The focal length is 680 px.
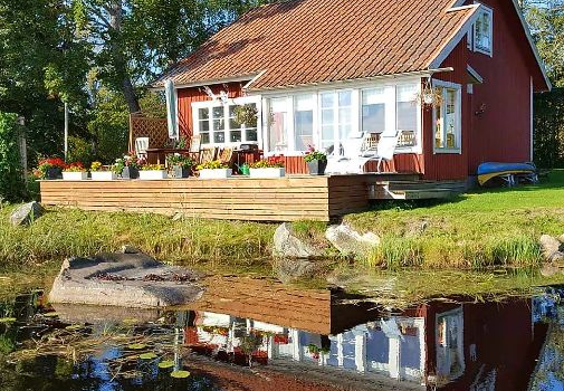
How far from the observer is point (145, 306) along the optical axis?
27.8 ft

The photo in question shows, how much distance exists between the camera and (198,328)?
7.40 metres

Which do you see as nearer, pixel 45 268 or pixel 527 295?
pixel 527 295

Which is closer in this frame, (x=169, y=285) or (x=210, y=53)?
(x=169, y=285)

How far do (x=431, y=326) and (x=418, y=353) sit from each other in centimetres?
88

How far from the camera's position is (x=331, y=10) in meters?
19.2

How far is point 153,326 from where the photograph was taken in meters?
7.48

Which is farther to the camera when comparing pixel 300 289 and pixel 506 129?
pixel 506 129

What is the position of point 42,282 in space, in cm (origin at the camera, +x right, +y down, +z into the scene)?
(-371, 134, 1046)

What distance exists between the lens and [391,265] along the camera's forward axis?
10734 mm

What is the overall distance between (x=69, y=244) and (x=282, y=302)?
591 cm

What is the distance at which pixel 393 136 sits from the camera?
1431 centimetres

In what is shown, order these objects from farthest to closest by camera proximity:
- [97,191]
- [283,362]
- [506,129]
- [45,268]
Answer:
[506,129] > [97,191] > [45,268] > [283,362]

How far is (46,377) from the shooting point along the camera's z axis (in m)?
5.93

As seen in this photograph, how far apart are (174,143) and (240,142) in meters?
2.17

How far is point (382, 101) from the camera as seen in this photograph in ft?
48.7

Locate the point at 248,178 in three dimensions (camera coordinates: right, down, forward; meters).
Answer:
(-0.68, -0.35, 13.71)

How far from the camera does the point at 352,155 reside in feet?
47.1

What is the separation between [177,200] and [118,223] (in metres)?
1.33

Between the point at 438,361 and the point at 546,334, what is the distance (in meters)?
1.37

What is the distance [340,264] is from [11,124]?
976 cm

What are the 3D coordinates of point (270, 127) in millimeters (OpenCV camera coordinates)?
(-274, -1646, 16546)

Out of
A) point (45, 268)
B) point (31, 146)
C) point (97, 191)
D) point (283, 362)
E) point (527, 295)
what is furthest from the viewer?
point (31, 146)
